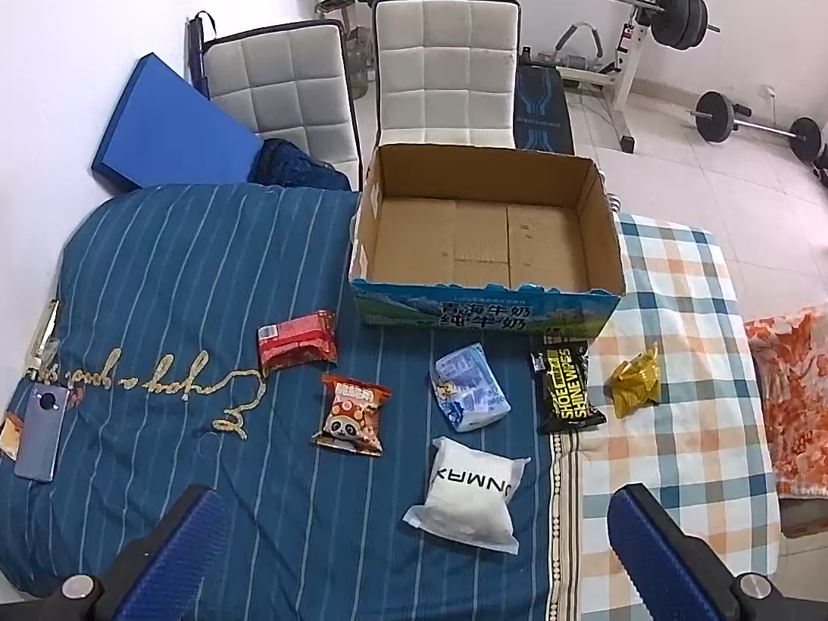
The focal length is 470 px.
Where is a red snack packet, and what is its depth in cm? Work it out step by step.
Location: (304, 339)
Edge pixels: (258, 349), (334, 335)
Size in pixels = √((334 - 258)² + (349 - 335)²) = 77 px
Real size ≈ 10.7 cm
Depth = focal length × real size / size in pixels = 470 × 10.7 / 77 = 65.3 cm
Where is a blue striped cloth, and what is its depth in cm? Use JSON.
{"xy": [178, 271], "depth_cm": 67.6}
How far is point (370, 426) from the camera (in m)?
0.577
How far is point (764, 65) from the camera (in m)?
1.713
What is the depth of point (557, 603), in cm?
47.9
